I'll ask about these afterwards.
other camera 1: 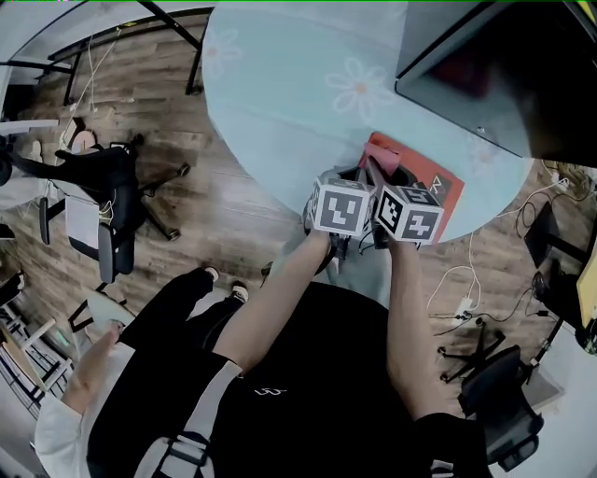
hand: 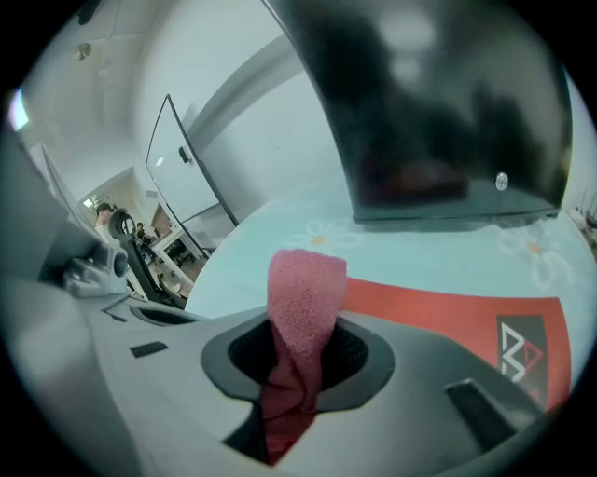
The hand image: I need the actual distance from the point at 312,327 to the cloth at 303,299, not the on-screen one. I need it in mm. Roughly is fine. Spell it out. Sixteen millimetres.
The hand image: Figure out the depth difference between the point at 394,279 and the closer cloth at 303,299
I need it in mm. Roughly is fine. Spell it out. Sixty-eight millimetres.
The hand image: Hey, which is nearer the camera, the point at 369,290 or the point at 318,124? The point at 369,290.
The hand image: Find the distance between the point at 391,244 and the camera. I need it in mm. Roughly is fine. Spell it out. One hundred seventy-five millimetres.
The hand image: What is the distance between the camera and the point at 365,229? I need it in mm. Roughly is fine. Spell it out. Two hundred twenty-three millimetres.
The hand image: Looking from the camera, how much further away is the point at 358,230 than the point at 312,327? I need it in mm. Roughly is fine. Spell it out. One hundred sixty-two millimetres.
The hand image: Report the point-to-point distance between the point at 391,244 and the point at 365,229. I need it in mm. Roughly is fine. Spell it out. Fifty-six millimetres.
